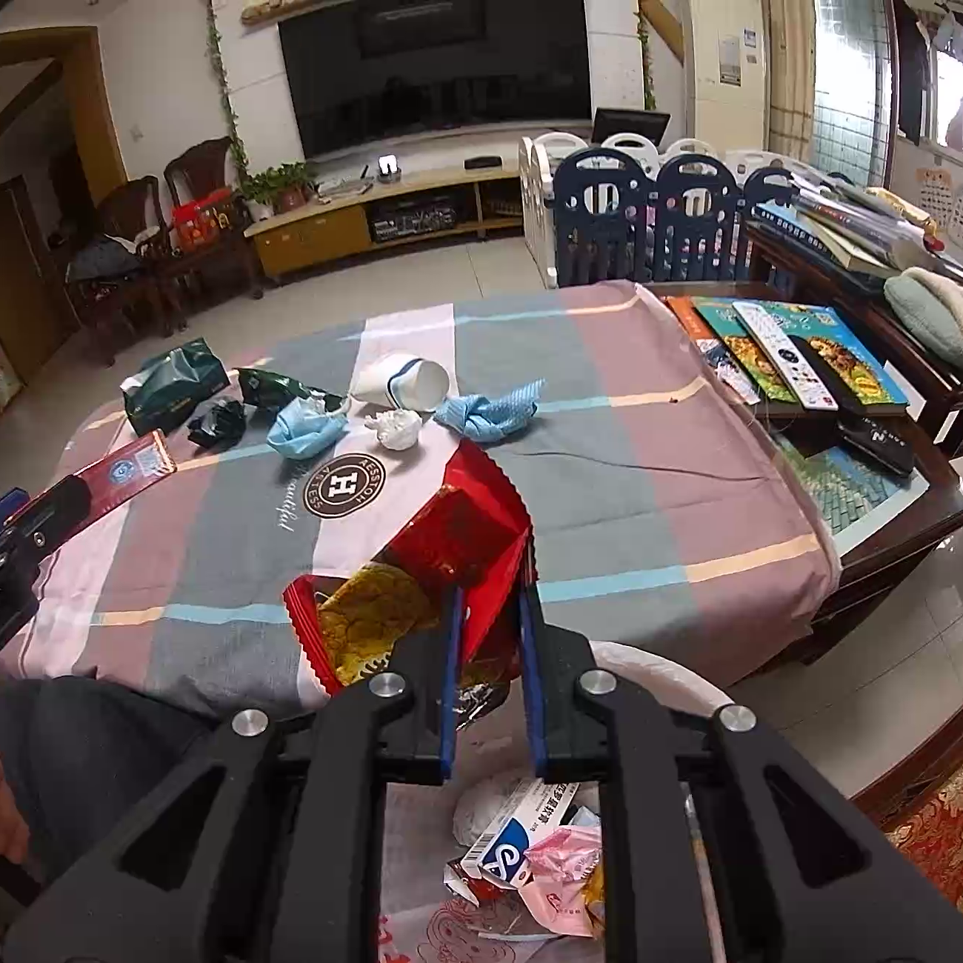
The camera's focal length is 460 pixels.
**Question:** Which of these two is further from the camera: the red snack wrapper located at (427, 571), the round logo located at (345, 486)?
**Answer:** The round logo.

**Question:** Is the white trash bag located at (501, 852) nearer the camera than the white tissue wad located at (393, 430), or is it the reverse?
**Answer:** The white trash bag.

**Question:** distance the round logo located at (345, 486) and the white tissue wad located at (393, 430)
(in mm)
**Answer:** About 69 millimeters.

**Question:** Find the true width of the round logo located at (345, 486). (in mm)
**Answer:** About 83 millimeters.

